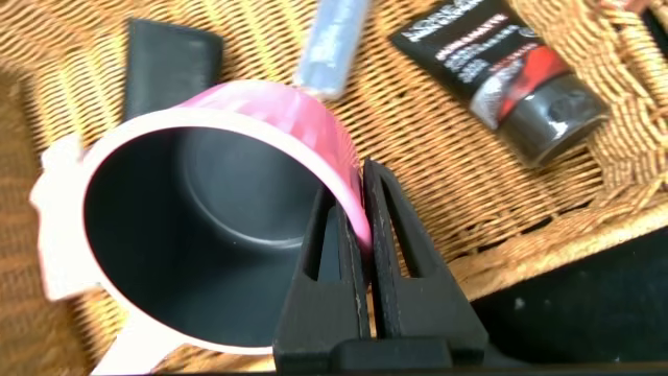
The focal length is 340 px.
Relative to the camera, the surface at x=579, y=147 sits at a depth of 201 mm.
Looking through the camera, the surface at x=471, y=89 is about 190 mm away.
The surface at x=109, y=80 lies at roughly 268 mm from the camera.
